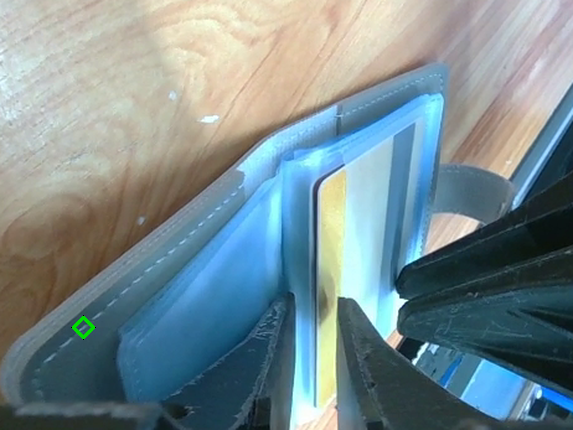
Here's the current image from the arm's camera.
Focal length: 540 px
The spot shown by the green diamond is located 0.067 m from the end effector's fingertips.
